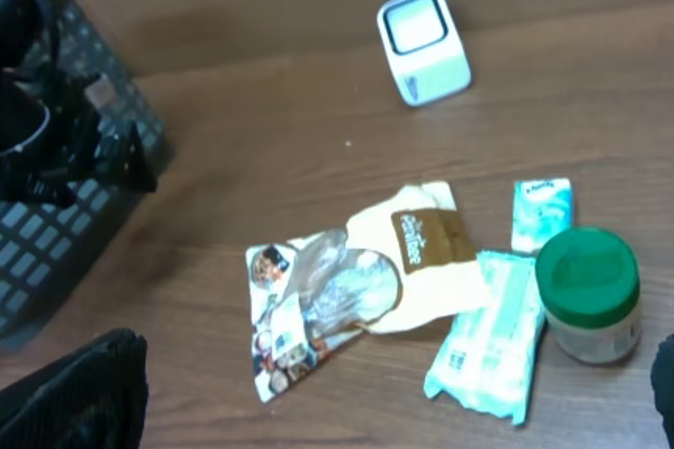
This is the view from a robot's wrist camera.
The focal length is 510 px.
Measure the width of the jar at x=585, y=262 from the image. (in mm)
approximately 60 mm
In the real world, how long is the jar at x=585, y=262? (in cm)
approximately 9.9 cm
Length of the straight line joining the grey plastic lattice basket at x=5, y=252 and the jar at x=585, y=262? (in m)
approximately 0.599 m
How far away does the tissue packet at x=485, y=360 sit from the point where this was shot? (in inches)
approximately 14.8 in
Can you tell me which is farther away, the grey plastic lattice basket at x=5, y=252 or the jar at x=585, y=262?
the grey plastic lattice basket
